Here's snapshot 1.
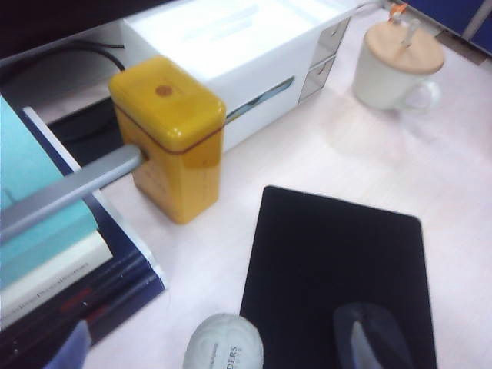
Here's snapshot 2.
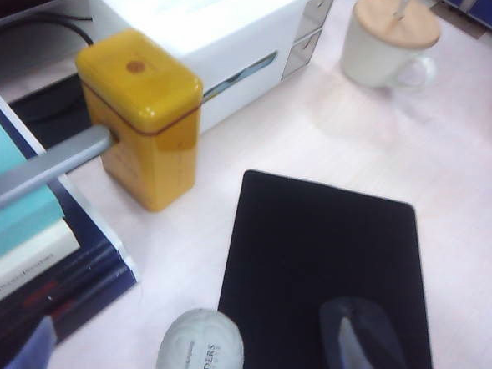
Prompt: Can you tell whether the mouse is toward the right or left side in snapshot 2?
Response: right

